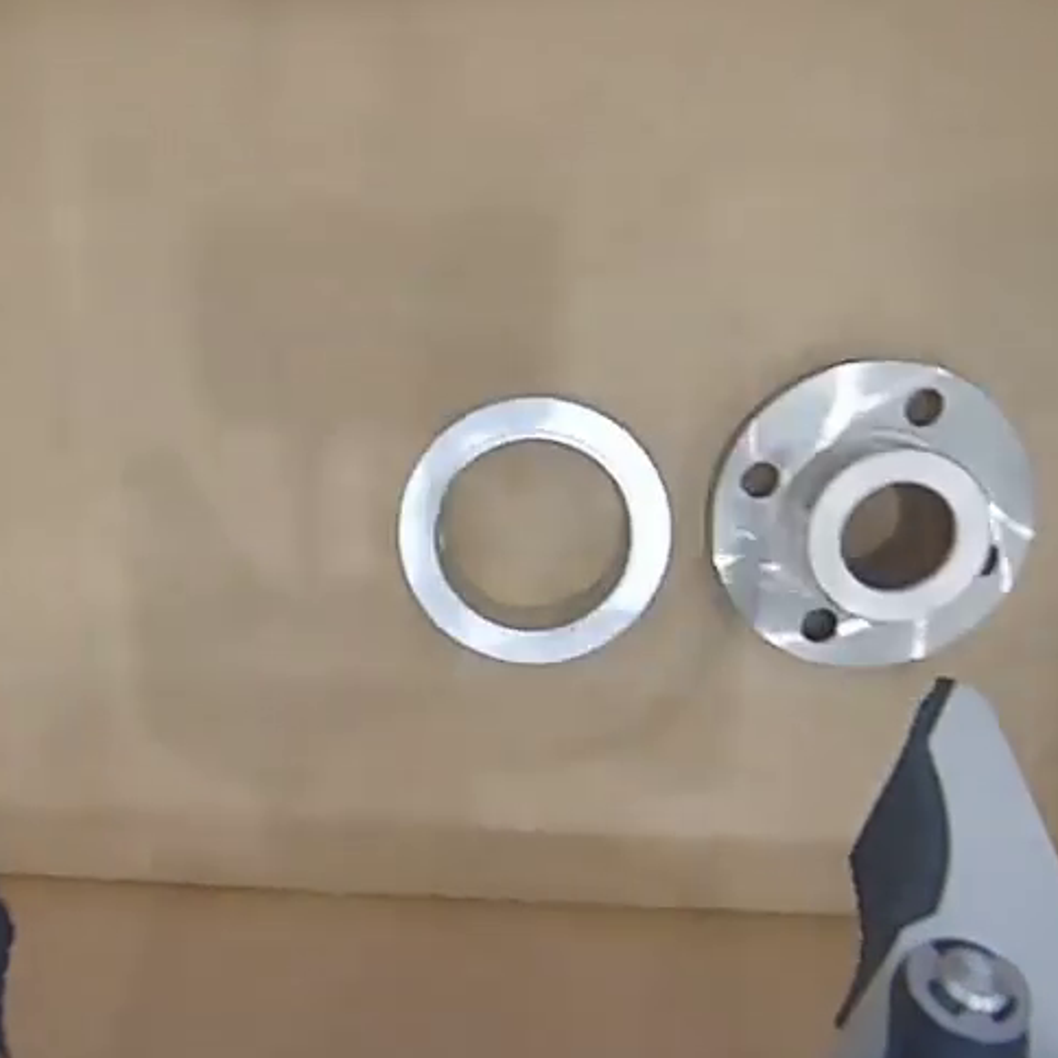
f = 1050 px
measured depth of the flanged metal hub = 185 mm
estimated width of the flanged metal hub = 57 mm
